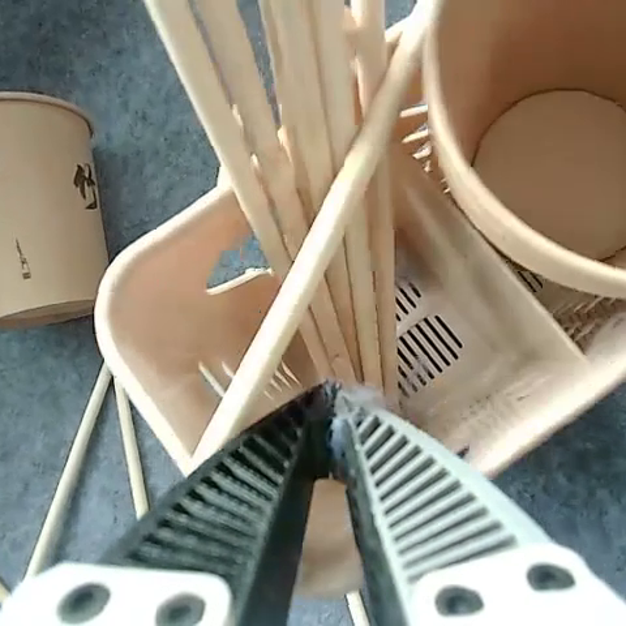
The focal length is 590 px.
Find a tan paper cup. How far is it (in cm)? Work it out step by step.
Location: (24, 211)
Endpoints: (8, 93), (39, 324)
Span in pixels = sqrt((39 - 8)^2 + (324 - 93)^2) = 233 px
Actual span ≈ 9.8 cm
Depth = focal length * actual span / span in pixels = 590 * 9.8 / 233 = 24.8 cm
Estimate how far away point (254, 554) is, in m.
0.085
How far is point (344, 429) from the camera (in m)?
0.119
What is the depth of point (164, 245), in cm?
14.8
